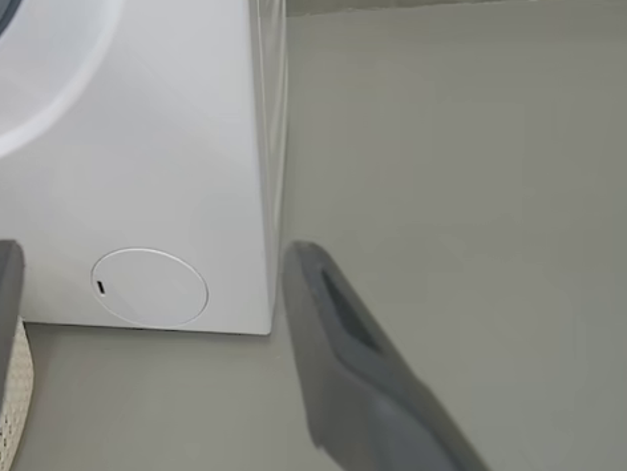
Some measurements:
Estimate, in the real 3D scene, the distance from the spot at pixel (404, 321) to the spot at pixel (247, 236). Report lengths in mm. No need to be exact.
Approx. 198mm.
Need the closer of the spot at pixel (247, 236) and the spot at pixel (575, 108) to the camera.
The spot at pixel (247, 236).
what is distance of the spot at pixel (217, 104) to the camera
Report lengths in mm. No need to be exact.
Approx. 435mm.
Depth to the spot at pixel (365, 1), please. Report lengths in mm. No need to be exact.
Approx. 1148mm.
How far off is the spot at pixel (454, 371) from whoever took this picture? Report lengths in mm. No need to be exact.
Approx. 613mm.
